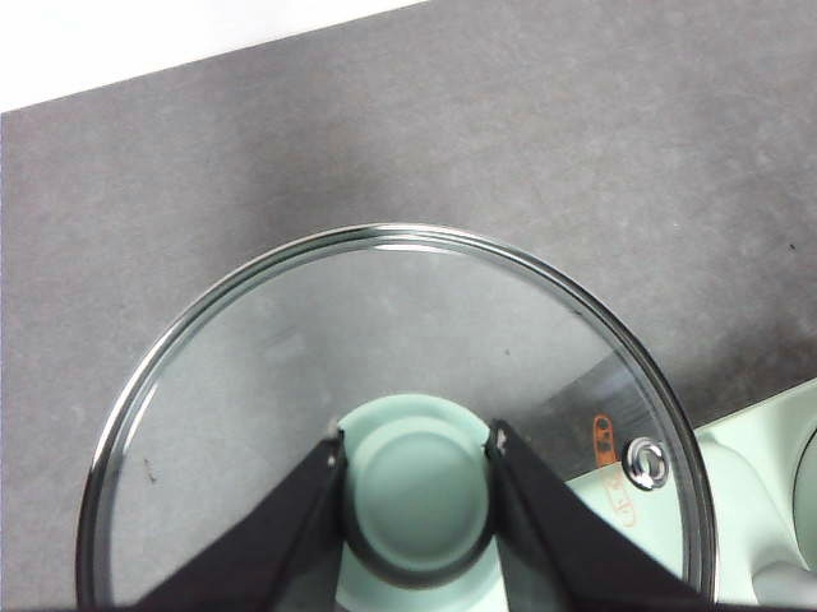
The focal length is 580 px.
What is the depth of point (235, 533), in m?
0.082
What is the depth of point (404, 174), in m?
0.420
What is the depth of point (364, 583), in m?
0.104
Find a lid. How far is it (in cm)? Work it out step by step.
Position in the image: (580, 388)
Edge pixels: (108, 422), (681, 413)
Span in the image = sqrt((681 - 108)**2 + (422 - 413)**2) = 573 px
Actual span ~ 14.9 cm
Distance from the camera = focal length * actual span / span in the image = 580 * 14.9 / 573 = 15.1 cm
